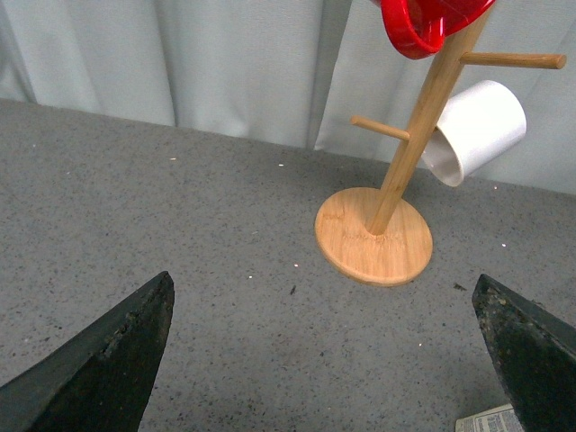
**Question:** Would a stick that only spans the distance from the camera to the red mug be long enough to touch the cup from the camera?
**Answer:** no

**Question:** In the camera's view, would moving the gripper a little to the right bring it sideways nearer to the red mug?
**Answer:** yes

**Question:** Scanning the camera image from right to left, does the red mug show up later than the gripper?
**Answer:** no

